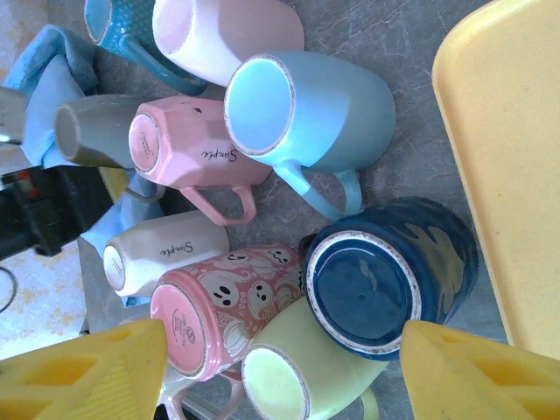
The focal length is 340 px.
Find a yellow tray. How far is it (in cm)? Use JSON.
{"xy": [496, 66], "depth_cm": 20.4}
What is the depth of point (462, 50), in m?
0.21
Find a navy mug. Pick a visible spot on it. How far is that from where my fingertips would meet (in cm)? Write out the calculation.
Where the fingertips would meet: at (284, 335), depth ≈ 9.3 cm
Navy mug: at (395, 262), depth ≈ 17.4 cm
Forward = object depth - fingertip depth = 17.4 - 9.3 = 8.1 cm
Right of the fingertips ≈ 5.7 cm
Down from the fingertips ≈ -0.7 cm
Total distance = sqrt(forward^2 + right^2 + down^2) = sqrt(8.1^2 + 5.7^2 + (-0.7)^2) = 9.9 cm
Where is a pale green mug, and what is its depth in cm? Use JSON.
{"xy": [300, 376], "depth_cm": 20.3}
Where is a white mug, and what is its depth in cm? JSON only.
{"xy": [206, 37], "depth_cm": 23.3}
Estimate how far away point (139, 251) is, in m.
0.32
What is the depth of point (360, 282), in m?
0.19
